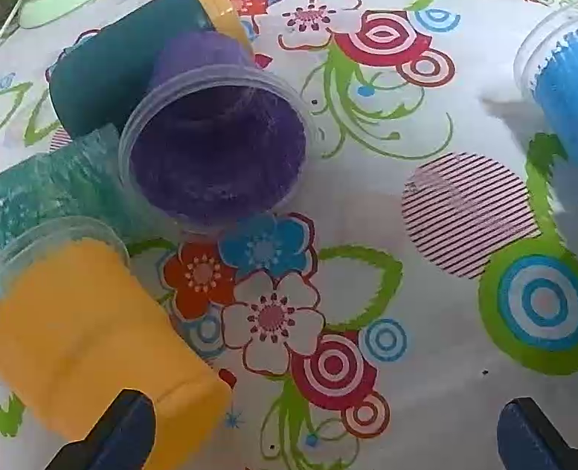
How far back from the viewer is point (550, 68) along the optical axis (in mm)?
146

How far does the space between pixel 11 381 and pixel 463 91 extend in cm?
23.3

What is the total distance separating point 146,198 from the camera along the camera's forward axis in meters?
0.176

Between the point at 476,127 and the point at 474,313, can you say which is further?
the point at 476,127

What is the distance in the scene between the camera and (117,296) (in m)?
0.146

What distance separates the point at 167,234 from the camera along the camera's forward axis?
202 millimetres

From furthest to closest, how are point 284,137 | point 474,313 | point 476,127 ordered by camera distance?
1. point 476,127
2. point 284,137
3. point 474,313

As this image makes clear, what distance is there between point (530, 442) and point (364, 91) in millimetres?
186

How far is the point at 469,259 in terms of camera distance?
0.170 m

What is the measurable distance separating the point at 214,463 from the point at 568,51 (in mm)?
204

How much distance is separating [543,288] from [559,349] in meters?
0.025

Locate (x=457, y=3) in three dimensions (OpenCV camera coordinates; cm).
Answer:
(10.4, -14.9, 24.9)

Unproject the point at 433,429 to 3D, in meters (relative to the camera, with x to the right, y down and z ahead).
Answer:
(0.050, 0.067, 0.143)

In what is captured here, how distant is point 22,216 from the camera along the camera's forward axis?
159mm

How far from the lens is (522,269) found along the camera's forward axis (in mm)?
162

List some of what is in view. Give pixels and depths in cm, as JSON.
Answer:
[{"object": "purple cup", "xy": [215, 137], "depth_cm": 19.3}, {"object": "green glittery cup", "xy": [51, 190], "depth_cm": 16.5}, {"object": "orange cup", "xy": [96, 346], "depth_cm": 13.0}, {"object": "floral tablecloth", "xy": [393, 271], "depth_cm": 17.6}]

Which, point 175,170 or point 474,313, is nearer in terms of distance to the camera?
point 474,313

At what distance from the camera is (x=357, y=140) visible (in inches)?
8.33
